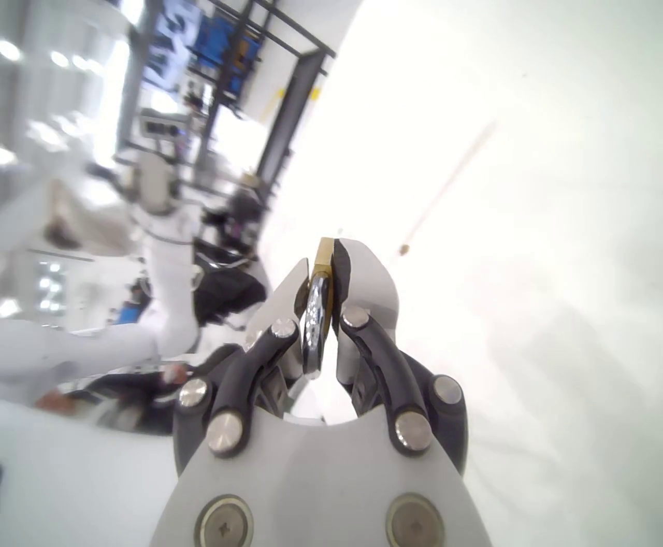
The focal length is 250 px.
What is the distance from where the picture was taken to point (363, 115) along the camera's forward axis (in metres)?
0.39

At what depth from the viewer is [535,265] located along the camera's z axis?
177 millimetres

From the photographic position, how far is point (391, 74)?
0.35 m

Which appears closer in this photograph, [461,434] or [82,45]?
[461,434]

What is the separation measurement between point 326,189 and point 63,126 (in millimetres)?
5475

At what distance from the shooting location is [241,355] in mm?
79

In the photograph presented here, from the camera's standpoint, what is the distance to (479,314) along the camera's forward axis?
204mm

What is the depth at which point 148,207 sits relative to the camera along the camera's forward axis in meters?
0.32

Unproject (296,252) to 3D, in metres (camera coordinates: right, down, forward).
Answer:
(-0.055, -0.026, 0.498)

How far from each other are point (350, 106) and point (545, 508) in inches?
20.76

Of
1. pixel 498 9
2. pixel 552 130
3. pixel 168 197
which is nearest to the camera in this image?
pixel 552 130

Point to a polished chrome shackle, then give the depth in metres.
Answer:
(316, 317), 0.096 metres

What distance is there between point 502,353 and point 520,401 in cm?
3.4

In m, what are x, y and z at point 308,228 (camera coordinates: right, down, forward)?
(-0.028, -0.070, 0.471)

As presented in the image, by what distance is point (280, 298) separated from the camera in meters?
0.10

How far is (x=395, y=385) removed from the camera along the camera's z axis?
67mm

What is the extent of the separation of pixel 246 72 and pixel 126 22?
5.935 ft

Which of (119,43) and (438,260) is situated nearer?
(438,260)
